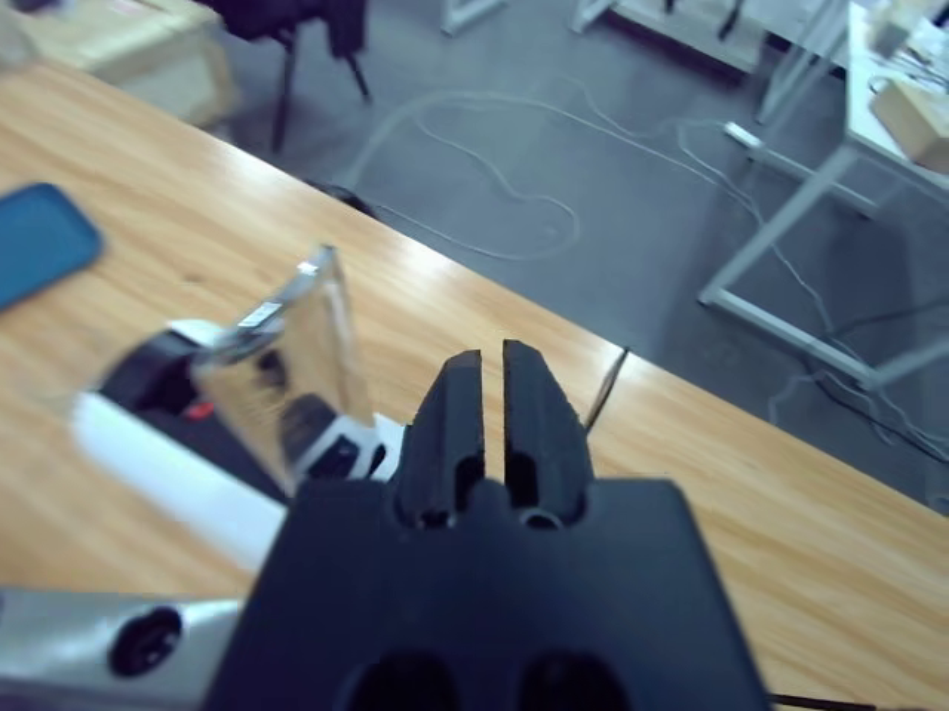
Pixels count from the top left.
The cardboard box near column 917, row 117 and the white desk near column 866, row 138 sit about 128 millimetres from each other.
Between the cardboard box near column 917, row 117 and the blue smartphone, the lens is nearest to the blue smartphone.
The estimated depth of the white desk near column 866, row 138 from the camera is 1086 millimetres.
